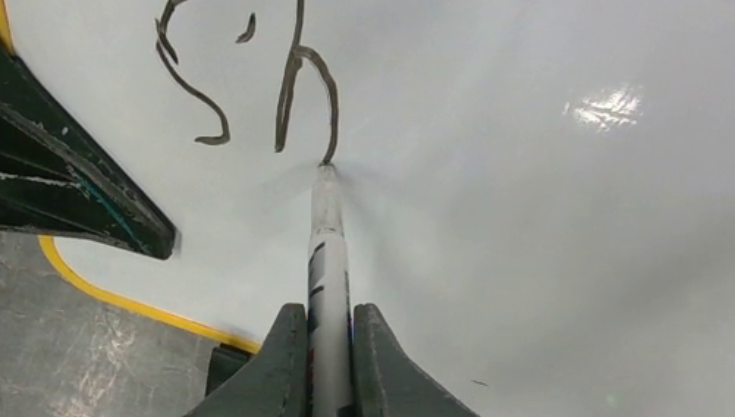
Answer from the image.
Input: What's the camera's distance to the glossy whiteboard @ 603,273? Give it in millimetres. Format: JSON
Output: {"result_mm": 183}
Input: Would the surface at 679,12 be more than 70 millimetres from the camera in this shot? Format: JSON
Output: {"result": true}
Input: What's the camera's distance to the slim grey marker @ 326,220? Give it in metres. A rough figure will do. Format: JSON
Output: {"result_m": 0.16}
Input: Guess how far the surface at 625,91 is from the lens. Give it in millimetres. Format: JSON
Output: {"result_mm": 148}
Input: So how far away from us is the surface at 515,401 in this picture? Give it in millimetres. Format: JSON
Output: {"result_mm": 230}
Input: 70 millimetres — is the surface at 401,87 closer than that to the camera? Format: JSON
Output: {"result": false}
